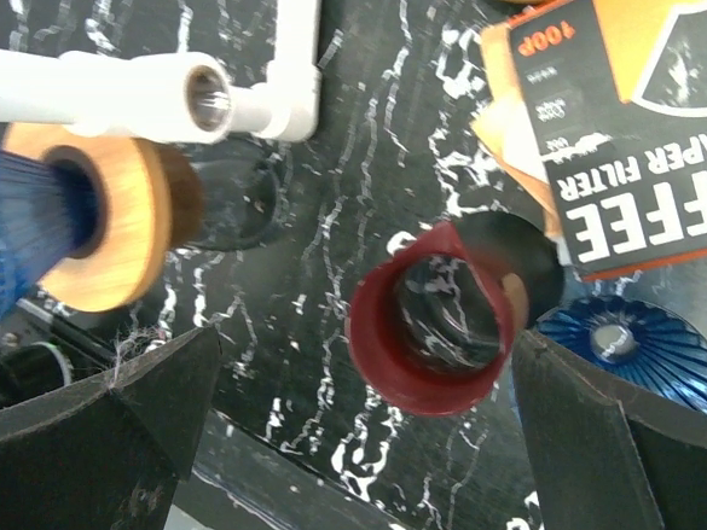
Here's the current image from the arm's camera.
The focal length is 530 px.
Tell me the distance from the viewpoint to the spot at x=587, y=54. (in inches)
Roughly 9.5 in
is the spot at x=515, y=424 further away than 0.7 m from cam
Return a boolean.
False
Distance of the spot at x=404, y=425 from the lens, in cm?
Roughly 38.3 cm
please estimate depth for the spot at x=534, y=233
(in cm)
Roughly 30.2 cm
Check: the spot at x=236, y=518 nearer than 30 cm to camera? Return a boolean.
False
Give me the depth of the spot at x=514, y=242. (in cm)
Roughly 28.0 cm
